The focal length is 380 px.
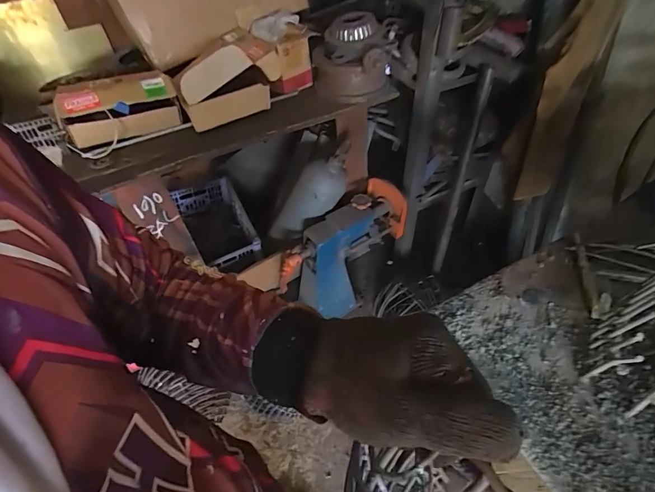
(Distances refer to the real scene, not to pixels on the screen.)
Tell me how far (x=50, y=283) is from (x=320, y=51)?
993 mm

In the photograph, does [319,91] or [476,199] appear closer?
[319,91]

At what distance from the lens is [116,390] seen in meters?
0.201

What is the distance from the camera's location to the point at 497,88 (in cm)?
112.2

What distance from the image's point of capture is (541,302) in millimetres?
482

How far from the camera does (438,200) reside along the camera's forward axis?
1.421m

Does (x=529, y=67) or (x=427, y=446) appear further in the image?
(x=529, y=67)

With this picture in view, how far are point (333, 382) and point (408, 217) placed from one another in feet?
4.307

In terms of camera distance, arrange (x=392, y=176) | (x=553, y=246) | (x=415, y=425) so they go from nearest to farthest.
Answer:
(x=415, y=425), (x=553, y=246), (x=392, y=176)

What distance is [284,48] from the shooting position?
1.008 m

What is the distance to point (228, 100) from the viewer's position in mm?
972

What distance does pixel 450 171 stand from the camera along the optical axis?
1364 millimetres

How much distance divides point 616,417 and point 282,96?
3.373ft

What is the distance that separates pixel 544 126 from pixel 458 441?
1099 millimetres

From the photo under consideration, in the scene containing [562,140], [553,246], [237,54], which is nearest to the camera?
[553,246]

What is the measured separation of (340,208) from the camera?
1.266 metres

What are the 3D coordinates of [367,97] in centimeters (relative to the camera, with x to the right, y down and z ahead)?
(11.4, -42.5, 108.4)

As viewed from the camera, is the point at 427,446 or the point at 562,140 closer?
the point at 427,446

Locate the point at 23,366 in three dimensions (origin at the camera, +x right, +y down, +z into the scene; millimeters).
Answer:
(-130, 51, 162)

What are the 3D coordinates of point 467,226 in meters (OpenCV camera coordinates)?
(0.638, -0.091, 1.731)

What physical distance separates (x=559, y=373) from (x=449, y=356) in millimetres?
301

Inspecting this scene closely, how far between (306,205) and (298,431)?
0.745 m

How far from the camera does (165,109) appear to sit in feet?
3.285
